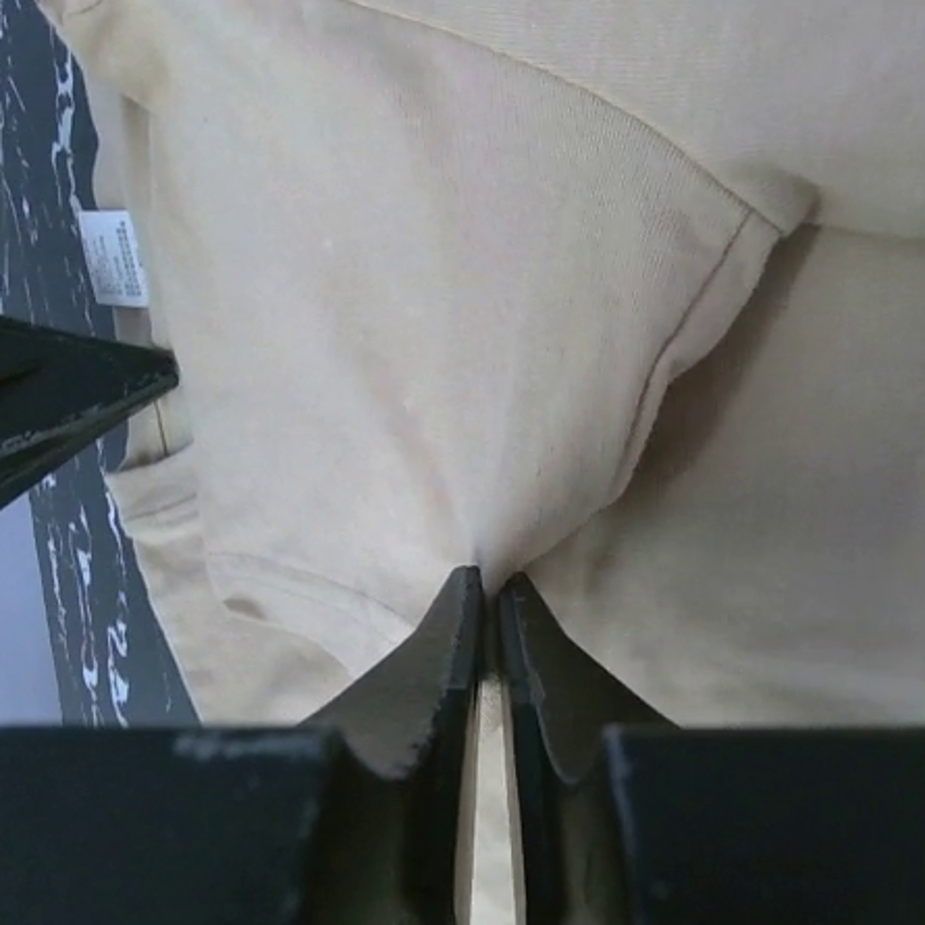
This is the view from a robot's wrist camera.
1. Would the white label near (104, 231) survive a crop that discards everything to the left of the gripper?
No.
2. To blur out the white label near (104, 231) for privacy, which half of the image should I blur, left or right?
Left.
